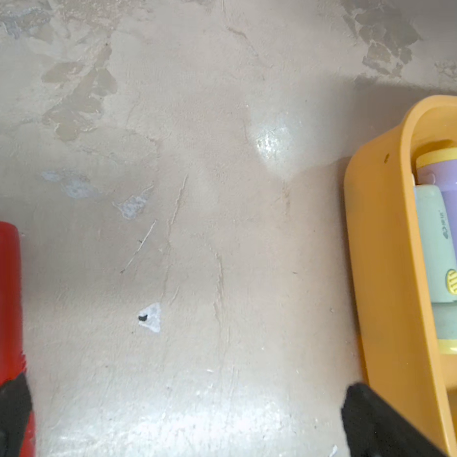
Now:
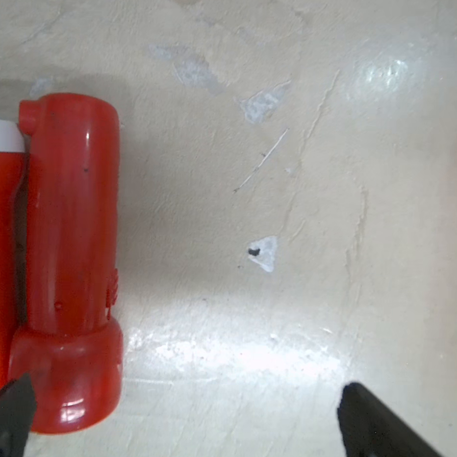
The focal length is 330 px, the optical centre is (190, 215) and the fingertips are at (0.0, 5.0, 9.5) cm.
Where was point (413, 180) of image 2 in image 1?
[251, 243]
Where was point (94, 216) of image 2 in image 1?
[1, 314]
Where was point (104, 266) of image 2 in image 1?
[12, 354]
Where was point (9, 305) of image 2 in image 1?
out of view
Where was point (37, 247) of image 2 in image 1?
out of view
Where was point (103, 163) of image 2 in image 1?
[7, 270]
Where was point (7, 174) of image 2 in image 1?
out of view
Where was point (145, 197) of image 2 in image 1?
[47, 289]
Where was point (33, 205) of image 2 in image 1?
out of view
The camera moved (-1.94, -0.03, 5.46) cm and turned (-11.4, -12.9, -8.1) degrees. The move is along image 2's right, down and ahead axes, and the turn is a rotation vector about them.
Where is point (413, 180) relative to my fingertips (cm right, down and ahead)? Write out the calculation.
In image 1: (251, 243)
Lens distortion: small
Without the rotation = (251, 243) rotated by (11.4, 12.9, 8.1) degrees = (332, 191)
Shift in x = 332 - 413 = -81 px
Pixels from centre = 332 - 190 = 142 px
Depth = (focal length * move right - pixels from centre * move ahead) / shift = (330 * (-1.94) - 142 * 5.46) / (-81) = (-640.2 - 775.32) / (-81) = -1415.52 / (-81) = 17.5 cm
Right of the camera = (x - centre x) * depth / focal length = (413 - 190) * 17.5 / 330 = 11.8 cm
Down from the camera = (y - centre y) * depth / focal length = (180 - 215) * 17.5 / 330 = -1.9 cm
From the fingertips = (right, down, depth) - fingertips = (11.8, -1.9, 17.5) - (0.0, 5.0, 9.5) = (11.8, -6.9, 8.0) cm
Between the fingers? no
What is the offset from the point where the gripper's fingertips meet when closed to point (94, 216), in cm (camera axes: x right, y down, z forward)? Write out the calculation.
In image 1: (1, 314)
Lens distortion: small
Without the rotation = (1, 314) rotated by (11.4, 12.9, 8.1) degrees = (88, 221)
Shift in x = 88 - 94 = -6 px, too small to triangulate
Depth ~ 13.0 cm
Right of the camera = (x - centre x) * depth / focal length = (94 - 190) * 13.0 / 330 = -3.8 cm
Down from the camera = (y - centre y) * depth / focal length = (216 - 215) * 13.0 / 330 = 0.0 cm
From the fingertips = (right, down, depth) - fingertips = (-3.8, 0.0, 13.0) - (0.0, 5.0, 9.5) = (-3.8, -5.0, 3.5) cm
Between the fingers? no
